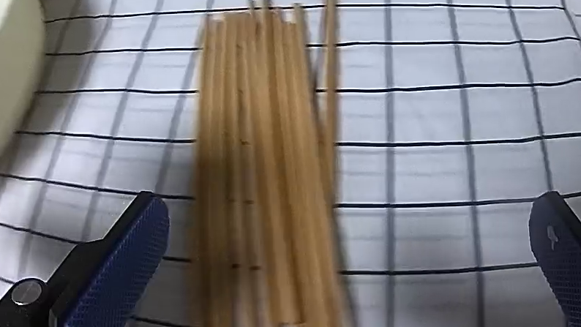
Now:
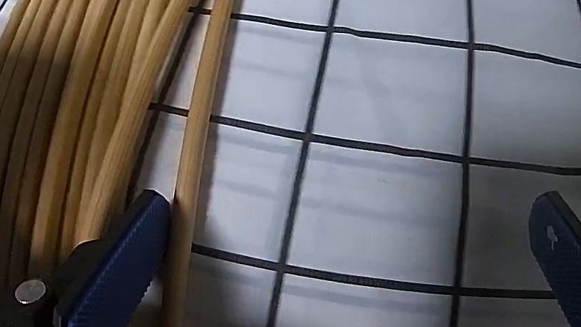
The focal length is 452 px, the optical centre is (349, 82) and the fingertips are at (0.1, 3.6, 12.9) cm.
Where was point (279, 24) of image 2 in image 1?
[363, 92]
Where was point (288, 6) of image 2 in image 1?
[365, 81]
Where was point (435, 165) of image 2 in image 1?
[455, 148]
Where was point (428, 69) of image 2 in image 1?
[444, 102]
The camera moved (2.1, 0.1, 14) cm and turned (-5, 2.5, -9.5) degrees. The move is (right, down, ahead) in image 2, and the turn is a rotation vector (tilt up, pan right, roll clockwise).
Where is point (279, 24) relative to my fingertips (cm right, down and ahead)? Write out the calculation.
Match in image 1: (363, 92)
Lens distortion: small
With the camera's turn undone = (363, 92) rotated by (5, -2.5, 9.5) degrees = (345, 53)
Parallax in x = 345 - 279 = 66 px
Pixels from centre = 345 - 349 = -4 px
Depth = (focal length * move right - pixels from centre * move ahead) / parallax = (452 * 2.1 - (-4) * 14) / 66 = (949.2 - (-56)) / 66 = 1005.2 / 66 = 15.2 cm
Right of the camera = (x - centre x) * depth / focal length = (279 - 349) * 15.2 / 452 = -2.4 cm
Down from the camera = (y - centre y) * depth / focal length = (24 - 82) * 15.2 / 452 = -2.0 cm
From the fingertips = (right, down, depth) - fingertips = (-2.4, -2.0, 15.2) - (0.1, 3.6, 12.9) = (-2.5, -5.6, 2.3) cm
Would the fingertips close on that exact spot? no
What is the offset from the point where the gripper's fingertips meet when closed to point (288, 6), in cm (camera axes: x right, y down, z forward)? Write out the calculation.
Match in image 1: (365, 81)
Lens distortion: small
With the camera's turn undone = (365, 81) rotated by (5, -2.5, 9.5) degrees = (349, 43)
Parallax in x = 349 - 288 = 61 px
Pixels from centre = 349 - 349 = 0 px
Depth = (focal length * move right - pixels from centre * move ahead) / parallax = (452 * 2.1 - 0 * 14) / 61 = (949.2 - 0) / 61 = 949.2 / 61 = 15.6 cm
Right of the camera = (x - centre x) * depth / focal length = (288 - 349) * 15.6 / 452 = -2.1 cm
Down from the camera = (y - centre y) * depth / focal length = (6 - 82) * 15.6 / 452 = -2.6 cm
From the fingertips = (right, down, depth) - fingertips = (-2.1, -2.6, 15.6) - (0.1, 3.6, 12.9) = (-2.2, -6.2, 2.7) cm
Would the fingertips close on that exact spot? no
